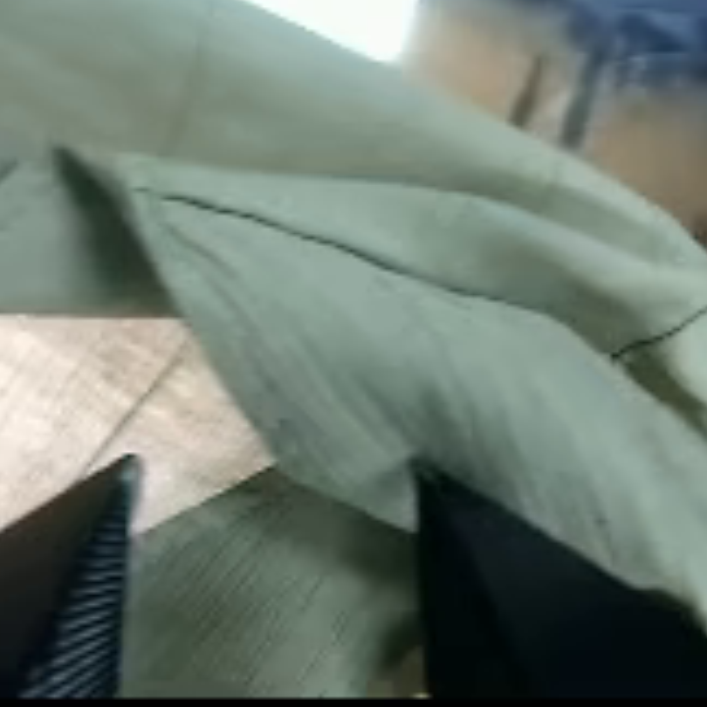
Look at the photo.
Operator: Distance of the point at (37, 434) from camera < 10 cm?
Robot: no
Operator: Distance of the point at (591, 115) from camera < 30 cm?
Robot: yes
Operator: Distance of the point at (220, 429) from camera < 25 cm?
Robot: yes
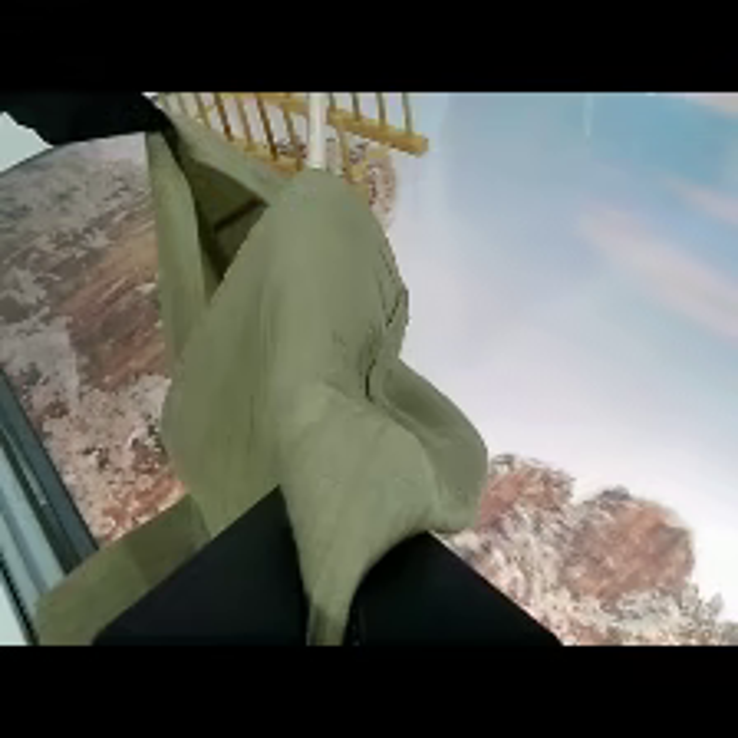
Operator: Distance of the point at (723, 495) from camera < 30 cm?
Robot: no
Operator: Distance of the point at (377, 179) from camera < 47 cm?
Robot: no
Operator: Distance of the point at (485, 555) from camera < 40 cm?
Robot: no
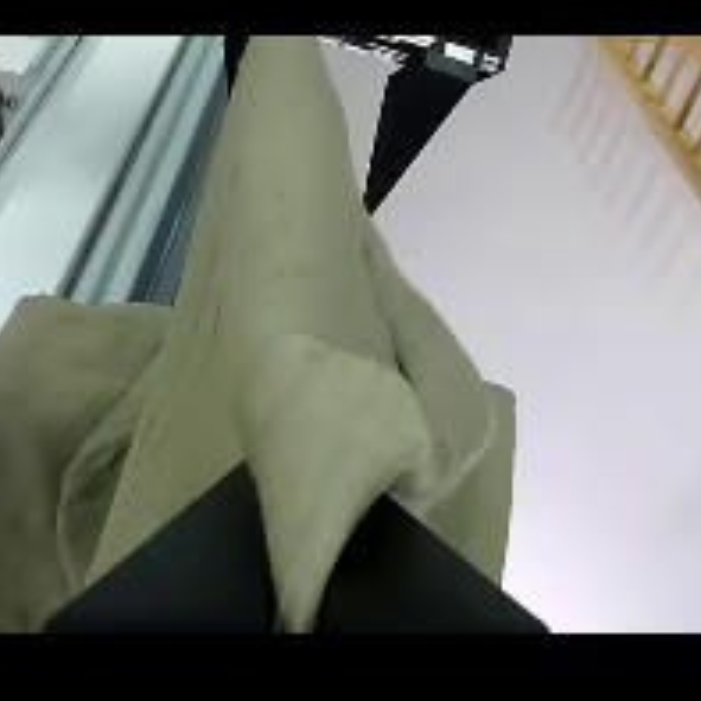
Operator: Distance of the point at (62, 101) from camera < 30 cm?
Robot: no
Operator: Distance of the point at (453, 311) from camera < 100 cm?
Robot: yes
Operator: Distance of the point at (603, 158) from camera < 100 cm?
Robot: yes
